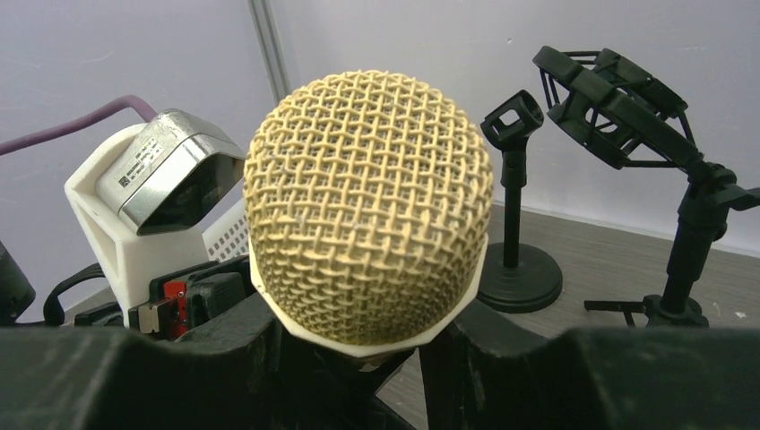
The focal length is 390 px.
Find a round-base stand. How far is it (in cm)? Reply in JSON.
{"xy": [518, 290], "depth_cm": 41.6}
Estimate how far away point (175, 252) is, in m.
0.154
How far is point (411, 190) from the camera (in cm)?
6.9
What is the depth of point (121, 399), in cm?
3.2
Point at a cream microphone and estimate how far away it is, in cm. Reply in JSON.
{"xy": [367, 174], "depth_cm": 7.0}
